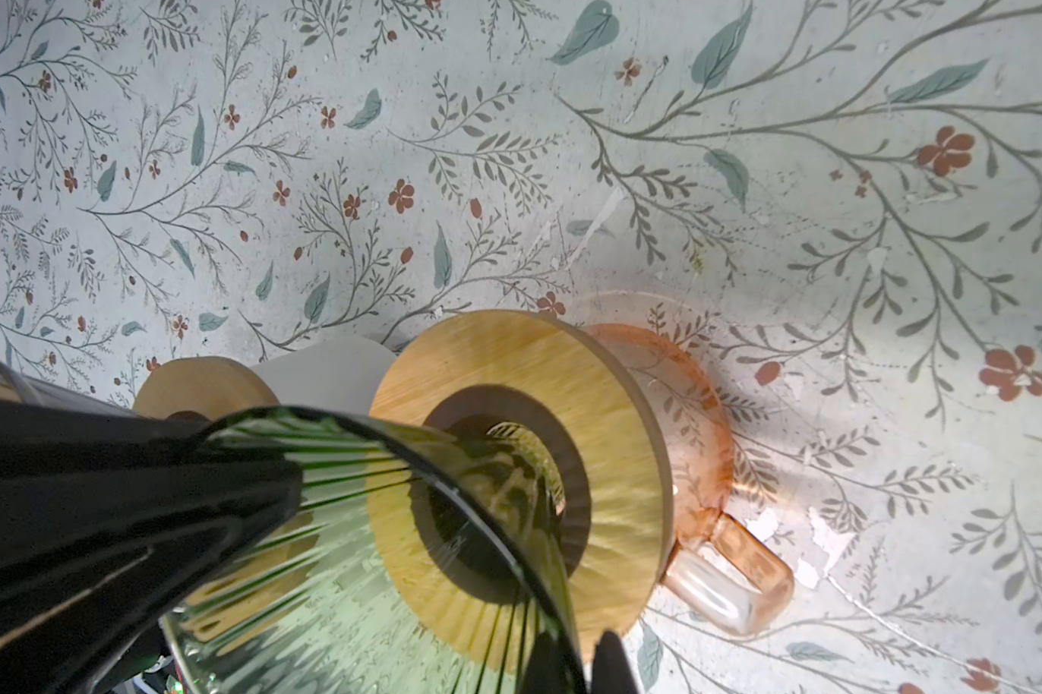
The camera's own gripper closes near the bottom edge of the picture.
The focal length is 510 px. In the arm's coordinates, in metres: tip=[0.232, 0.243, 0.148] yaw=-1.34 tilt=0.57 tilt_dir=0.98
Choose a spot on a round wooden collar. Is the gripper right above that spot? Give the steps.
Round wooden collar: pixel (494, 366)
Spot straight below the gripper: (637, 573)
Gap right in the image ≈ -0.041 m
Gap up in the image ≈ 0.049 m
Image right, in the arm's axes = (cos(yaw), sin(yaw)) = (cos(-1.34), sin(-1.34)) = (0.229, -0.973)
Image up, in the arm's axes = (-sin(yaw), cos(yaw)) = (0.973, 0.229)
Move = gap right × image right + gap up × image up = -0.041 × (0.229, -0.973) + 0.049 × (0.973, 0.229) = (0.038, 0.051) m
Target = tip + move = (0.232, 0.243) + (0.038, 0.051) = (0.270, 0.294) m
Length of the move = √(0.038² + 0.051²) = 0.064 m
Lined up (within 0.02 m)? 0.064 ≥ 0.02, so no
